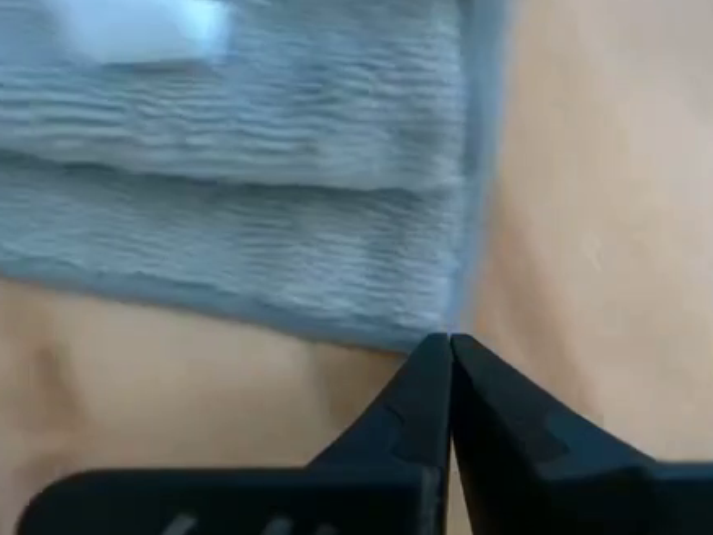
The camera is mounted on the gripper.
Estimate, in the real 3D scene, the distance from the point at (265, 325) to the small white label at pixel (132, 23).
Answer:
Somewhere around 6.7cm.
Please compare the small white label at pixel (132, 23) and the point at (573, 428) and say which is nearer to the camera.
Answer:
The point at (573, 428) is closer to the camera.
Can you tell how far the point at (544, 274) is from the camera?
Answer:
Roughly 11.6cm from the viewpoint.
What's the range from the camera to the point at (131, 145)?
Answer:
That's 11.0cm.
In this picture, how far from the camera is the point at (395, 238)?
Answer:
I'd say 11.4cm.
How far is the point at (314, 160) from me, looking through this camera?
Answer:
It's 11.2cm away.
